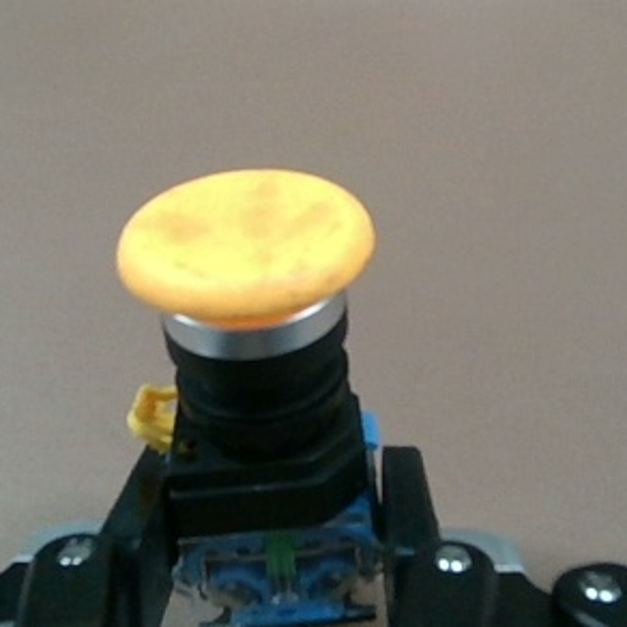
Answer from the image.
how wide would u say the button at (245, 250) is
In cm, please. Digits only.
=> 3.8
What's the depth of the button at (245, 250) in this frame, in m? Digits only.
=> 0.120
